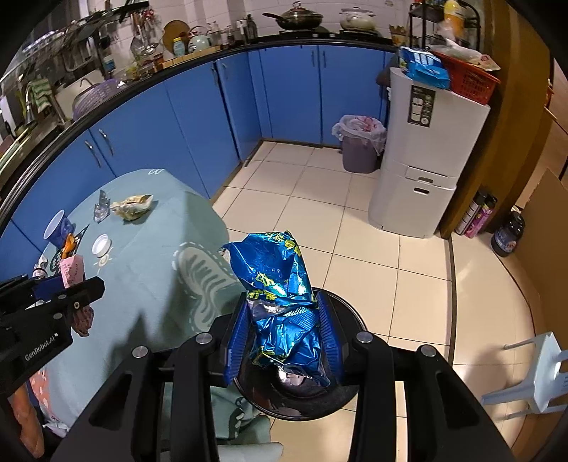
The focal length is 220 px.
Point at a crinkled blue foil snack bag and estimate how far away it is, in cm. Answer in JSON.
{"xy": [267, 262], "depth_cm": 11.5}
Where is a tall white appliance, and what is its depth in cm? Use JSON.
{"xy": [435, 125], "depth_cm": 49.7}
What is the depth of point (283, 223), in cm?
104.7
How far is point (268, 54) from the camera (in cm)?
95.7
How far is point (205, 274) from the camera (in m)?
0.318
